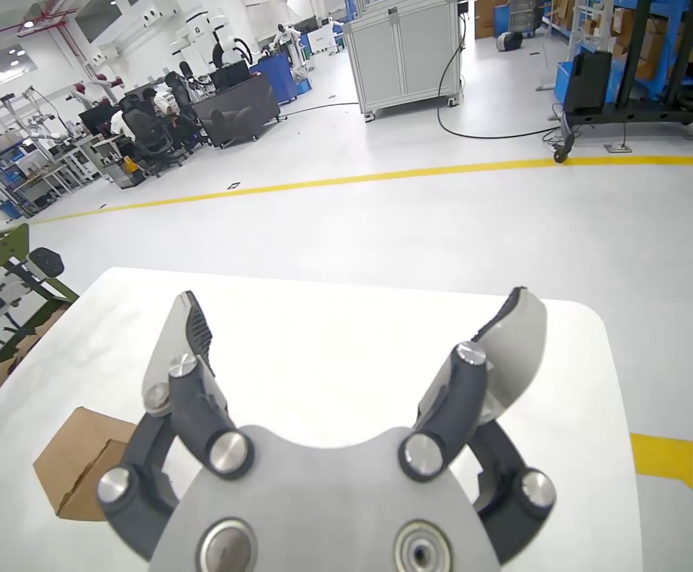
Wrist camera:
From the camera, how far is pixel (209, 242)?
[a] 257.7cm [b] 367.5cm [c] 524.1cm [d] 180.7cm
d
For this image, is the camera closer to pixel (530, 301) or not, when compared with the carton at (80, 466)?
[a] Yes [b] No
a
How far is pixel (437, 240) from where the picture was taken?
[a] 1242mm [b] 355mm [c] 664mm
a
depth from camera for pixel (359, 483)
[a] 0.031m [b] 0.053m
b
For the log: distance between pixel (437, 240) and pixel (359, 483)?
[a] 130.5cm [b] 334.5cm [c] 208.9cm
a
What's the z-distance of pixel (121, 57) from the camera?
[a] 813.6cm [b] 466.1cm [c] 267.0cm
b
